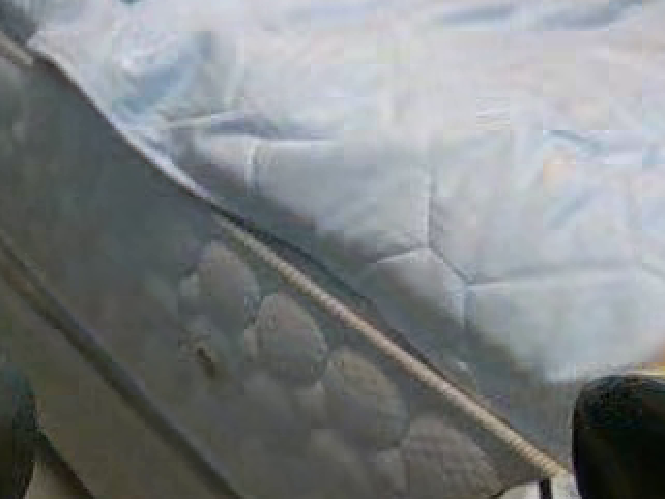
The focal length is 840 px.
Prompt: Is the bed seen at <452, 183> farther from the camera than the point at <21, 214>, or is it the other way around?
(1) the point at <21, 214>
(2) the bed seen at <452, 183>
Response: (1)

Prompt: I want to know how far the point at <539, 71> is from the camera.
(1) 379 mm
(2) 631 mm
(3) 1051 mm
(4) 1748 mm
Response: (2)

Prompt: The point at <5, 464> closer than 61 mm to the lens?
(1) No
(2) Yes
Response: (1)

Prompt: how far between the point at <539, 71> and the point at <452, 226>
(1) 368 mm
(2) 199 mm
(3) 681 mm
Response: (2)

